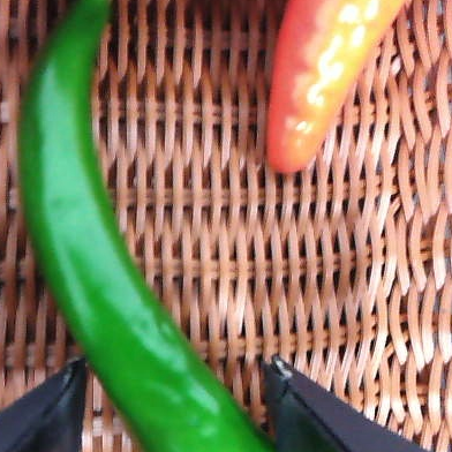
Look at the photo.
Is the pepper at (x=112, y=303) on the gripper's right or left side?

left

